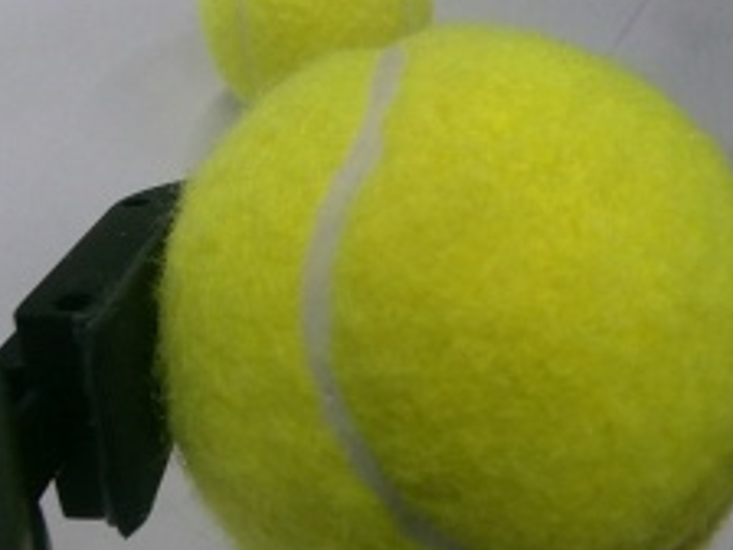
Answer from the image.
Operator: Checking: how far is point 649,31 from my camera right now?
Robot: 277 millimetres.
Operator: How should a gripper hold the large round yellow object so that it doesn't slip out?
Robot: Close the jaws on opposite sides across its middle and squeeze gently but firmly.
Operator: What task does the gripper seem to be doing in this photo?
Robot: It seems to be grasping or picking up a tennis ball.
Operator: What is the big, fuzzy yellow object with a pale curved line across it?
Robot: A tennis ball
